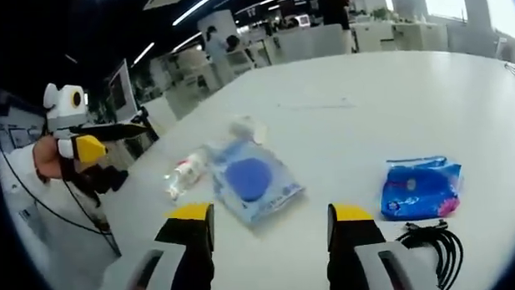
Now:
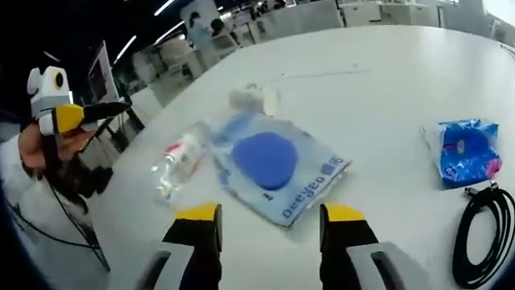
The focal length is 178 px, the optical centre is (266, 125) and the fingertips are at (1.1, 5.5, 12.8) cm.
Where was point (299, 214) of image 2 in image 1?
[259, 220]
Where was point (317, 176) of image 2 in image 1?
[278, 195]
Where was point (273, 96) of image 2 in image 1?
[263, 129]
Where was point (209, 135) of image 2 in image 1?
[211, 156]
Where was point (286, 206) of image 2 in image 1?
[254, 213]
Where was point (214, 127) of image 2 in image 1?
[215, 150]
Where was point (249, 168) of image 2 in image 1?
[236, 184]
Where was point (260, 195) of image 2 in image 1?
[240, 204]
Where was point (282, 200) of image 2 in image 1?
[253, 209]
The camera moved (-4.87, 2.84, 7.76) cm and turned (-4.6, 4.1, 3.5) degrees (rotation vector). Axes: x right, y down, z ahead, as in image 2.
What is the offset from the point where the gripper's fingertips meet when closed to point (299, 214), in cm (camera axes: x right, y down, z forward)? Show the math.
Same point in image 1: (259, 220)
Lens distortion: too large to triangulate
Estimated depth ≈ 14.7 cm
Right of the camera ≈ 3.1 cm
Down from the camera ≈ 8.2 cm
From the fingertips = (right, down, depth) − fingertips = (3.1, 8.2, 14.7) − (1.1, 5.5, 12.8) = (2.0, 2.7, 1.9) cm
If I closed now, would that point be between the fingertips? no
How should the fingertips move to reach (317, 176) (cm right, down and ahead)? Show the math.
Same point in image 1: (278, 195)
Lens distortion: small
Without the rotation = (278, 195) rotated by (4.6, -4.1, -3.5) degrees = (269, 178)
Disparity in x = 269 − 317 = -48 px
Pixels from centre = 269 − 266 = 3 px
Depth = (focal length × move right − pixels from centre × move ahead) ÷ disparity = (178 × (-4.87) − 3 × 7.76) ÷ (-48) = (-866.86 − 23.28) ÷ (-48) = -890.14 ÷ (-48) = 18.5 cm
Right of the camera ≈ 5.7 cm
Down from the camera ≈ 5.6 cm
From the fingertips = (right, down, depth) − fingertips = (5.7, 5.6, 18.5) − (1.1, 5.5, 12.8) = (4.6, 0.1, 5.7) cm
If I closed now, would that point be between the fingertips? no
